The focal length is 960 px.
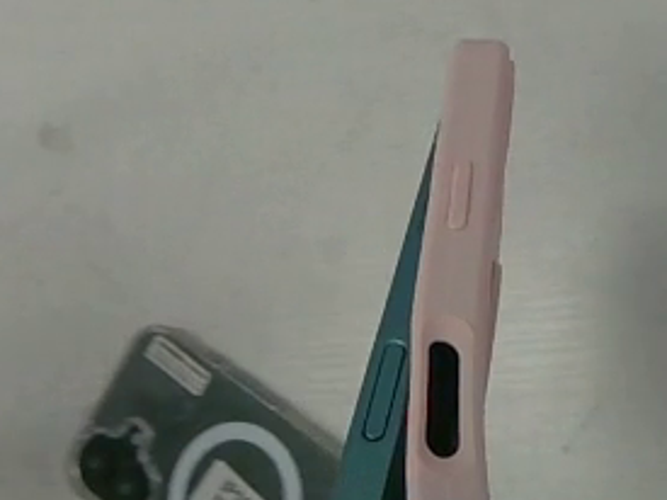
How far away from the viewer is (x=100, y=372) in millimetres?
413

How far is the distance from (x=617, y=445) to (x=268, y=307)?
139 mm

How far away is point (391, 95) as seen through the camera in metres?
0.349

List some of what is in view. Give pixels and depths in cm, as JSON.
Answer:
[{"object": "held phone", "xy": [209, 474], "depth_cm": 39.1}, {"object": "pink phone case", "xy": [469, 358], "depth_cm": 11.6}]

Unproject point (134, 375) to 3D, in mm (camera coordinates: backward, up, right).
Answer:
(-403, -49, -78)

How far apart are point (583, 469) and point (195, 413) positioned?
0.497 feet

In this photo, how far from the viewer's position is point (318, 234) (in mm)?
366

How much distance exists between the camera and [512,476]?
33.9cm

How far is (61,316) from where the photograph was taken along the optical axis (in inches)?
16.53

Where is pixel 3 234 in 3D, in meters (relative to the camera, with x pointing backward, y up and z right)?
(-0.431, 0.008, -0.140)

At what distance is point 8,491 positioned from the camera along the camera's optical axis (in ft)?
1.432

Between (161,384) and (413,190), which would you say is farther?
(161,384)

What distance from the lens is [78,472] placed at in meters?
0.419

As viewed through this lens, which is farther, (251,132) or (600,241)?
(251,132)

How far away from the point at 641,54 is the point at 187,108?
0.180 meters

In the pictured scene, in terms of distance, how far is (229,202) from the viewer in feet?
1.252

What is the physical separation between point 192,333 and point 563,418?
0.489ft
